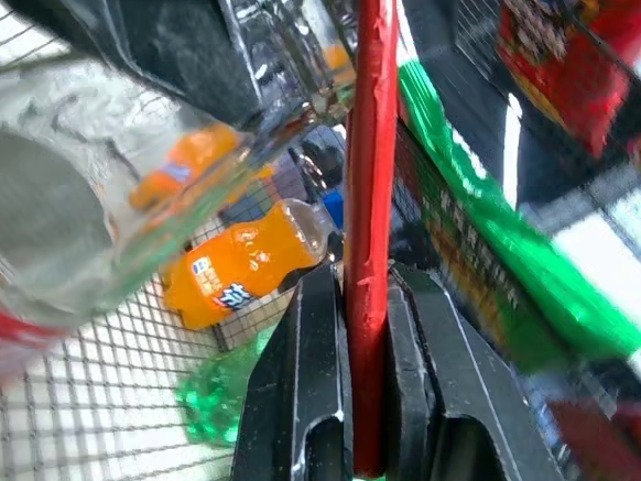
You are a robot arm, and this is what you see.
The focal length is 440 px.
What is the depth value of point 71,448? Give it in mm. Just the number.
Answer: 196
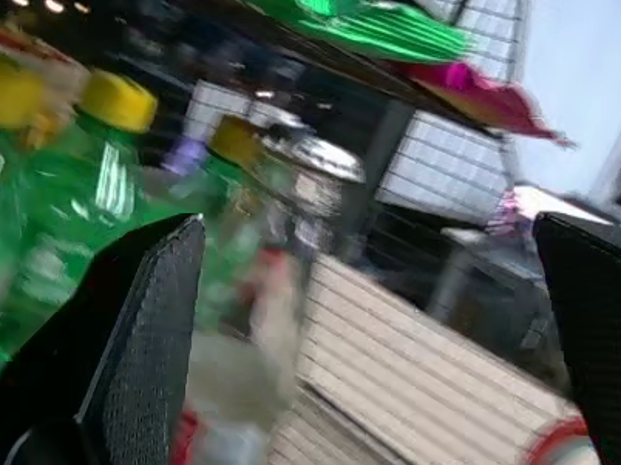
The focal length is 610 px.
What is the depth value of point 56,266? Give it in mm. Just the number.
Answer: 245
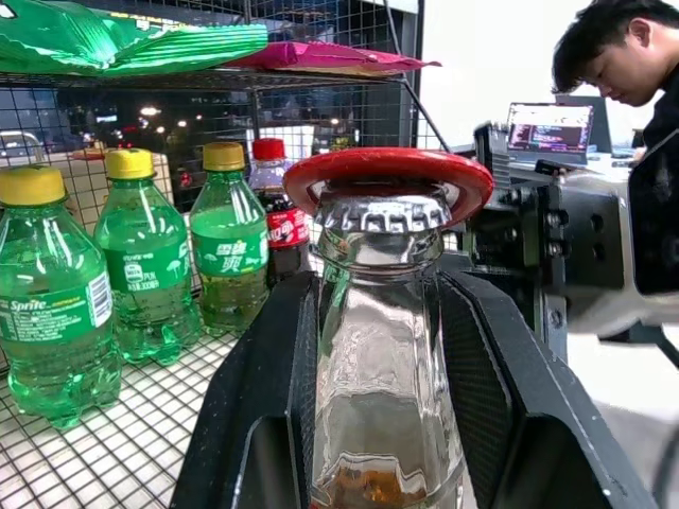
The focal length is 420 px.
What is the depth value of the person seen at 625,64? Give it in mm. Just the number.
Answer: 874
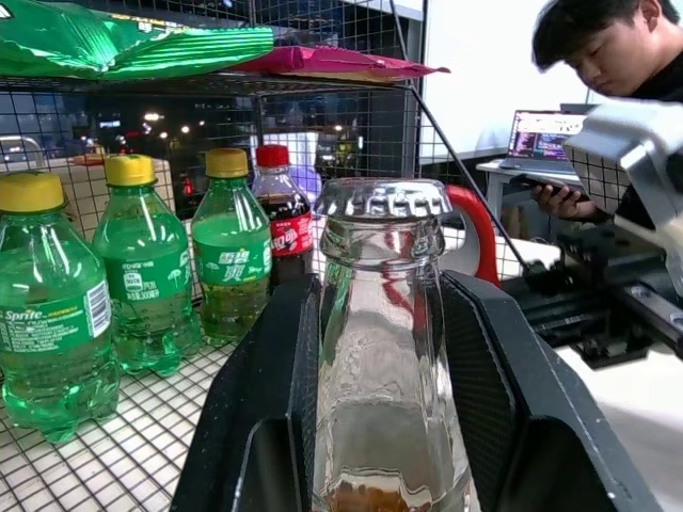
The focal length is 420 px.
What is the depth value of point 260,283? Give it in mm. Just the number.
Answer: 340
